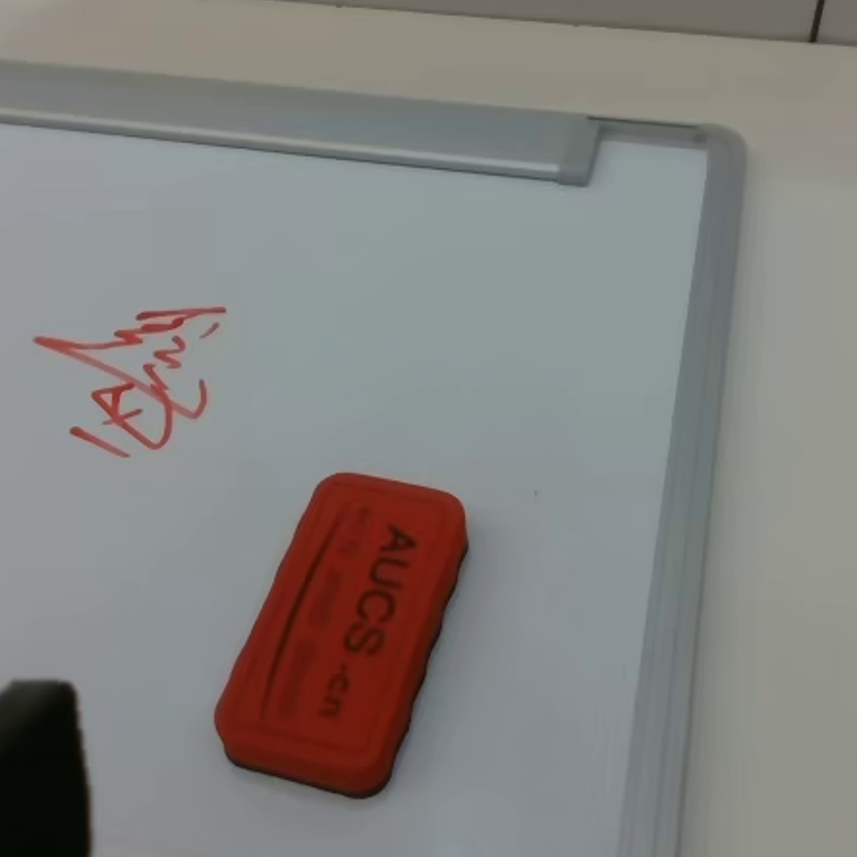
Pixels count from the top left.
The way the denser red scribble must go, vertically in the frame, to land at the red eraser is down.
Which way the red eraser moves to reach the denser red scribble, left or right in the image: left.
